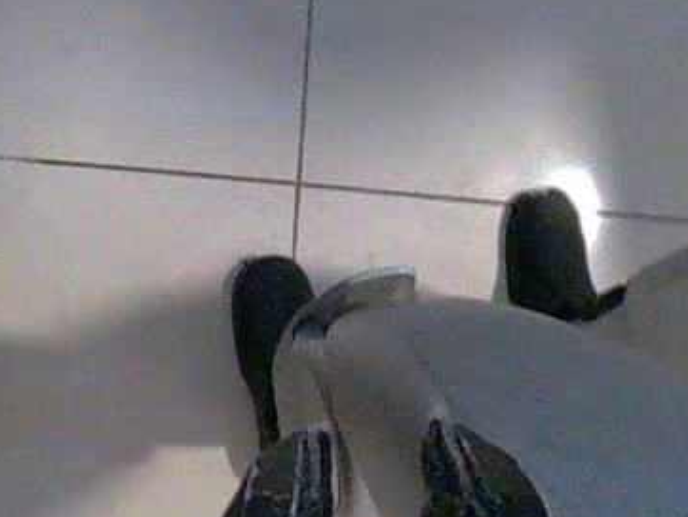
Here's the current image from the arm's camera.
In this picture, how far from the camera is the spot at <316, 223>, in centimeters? Roughly 63.1 centimeters.
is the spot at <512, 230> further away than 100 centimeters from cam Nope.
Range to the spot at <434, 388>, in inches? Roughly 6.6 inches.
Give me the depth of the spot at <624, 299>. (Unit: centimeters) Roughly 52.5 centimeters.
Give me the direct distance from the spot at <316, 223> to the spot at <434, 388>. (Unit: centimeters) Roughly 47.0 centimeters.
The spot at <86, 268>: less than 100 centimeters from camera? Yep.
